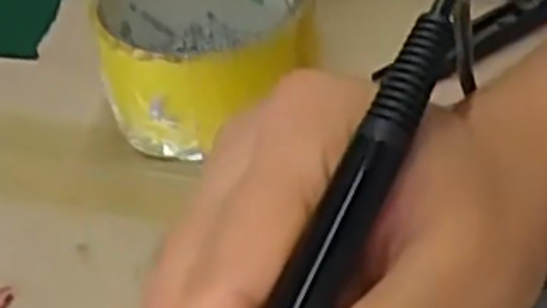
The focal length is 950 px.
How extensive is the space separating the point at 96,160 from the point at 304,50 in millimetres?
94

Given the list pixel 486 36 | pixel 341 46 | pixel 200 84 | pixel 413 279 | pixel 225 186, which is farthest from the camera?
pixel 341 46

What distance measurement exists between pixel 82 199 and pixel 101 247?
0.028 meters

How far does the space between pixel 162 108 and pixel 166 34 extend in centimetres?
7.1

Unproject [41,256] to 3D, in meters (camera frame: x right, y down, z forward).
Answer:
(-0.083, 0.036, 0.338)

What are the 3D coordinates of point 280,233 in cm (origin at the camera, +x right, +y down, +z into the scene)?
(0.1, 1.7, 20.5)

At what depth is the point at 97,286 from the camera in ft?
1.050

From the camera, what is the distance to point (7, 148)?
38.1 cm

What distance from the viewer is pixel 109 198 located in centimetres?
35.3

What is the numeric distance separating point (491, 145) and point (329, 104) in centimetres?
4.7

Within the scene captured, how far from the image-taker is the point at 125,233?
13.21 inches

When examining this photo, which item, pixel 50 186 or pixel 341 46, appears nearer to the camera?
pixel 50 186

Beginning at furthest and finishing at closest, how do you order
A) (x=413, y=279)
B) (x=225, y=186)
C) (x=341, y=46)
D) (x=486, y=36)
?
(x=341, y=46) > (x=486, y=36) > (x=225, y=186) > (x=413, y=279)

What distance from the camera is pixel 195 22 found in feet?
1.365

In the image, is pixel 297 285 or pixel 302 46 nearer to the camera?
pixel 297 285

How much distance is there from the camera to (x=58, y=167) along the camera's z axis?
0.370 meters

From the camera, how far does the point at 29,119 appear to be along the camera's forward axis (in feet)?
1.273

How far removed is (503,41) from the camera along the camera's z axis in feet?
1.305

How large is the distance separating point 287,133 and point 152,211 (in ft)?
0.430

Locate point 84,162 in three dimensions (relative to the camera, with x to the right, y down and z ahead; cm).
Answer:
(-7.4, 0.3, 36.9)

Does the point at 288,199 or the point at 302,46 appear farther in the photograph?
the point at 302,46

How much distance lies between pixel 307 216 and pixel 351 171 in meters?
0.014

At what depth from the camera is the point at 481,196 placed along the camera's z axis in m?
0.225
